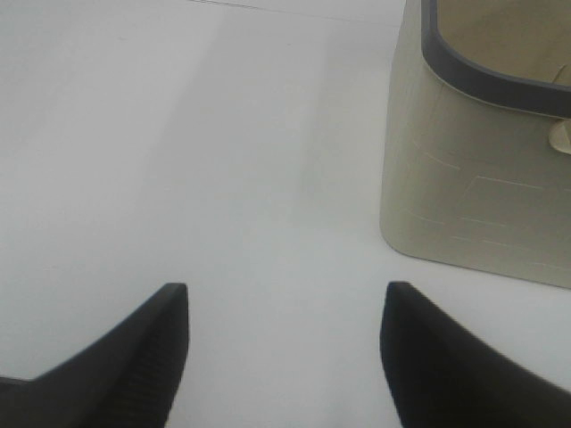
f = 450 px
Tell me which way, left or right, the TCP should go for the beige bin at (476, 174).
right

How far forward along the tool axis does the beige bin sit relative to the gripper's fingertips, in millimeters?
182 millimetres

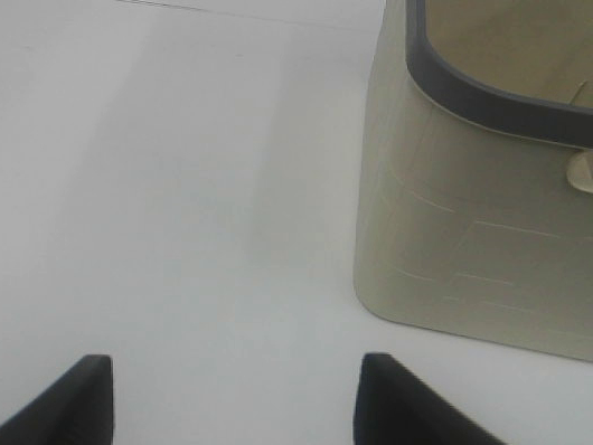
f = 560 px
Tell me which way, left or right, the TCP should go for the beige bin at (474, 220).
right

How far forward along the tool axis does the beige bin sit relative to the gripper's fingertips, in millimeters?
183 millimetres

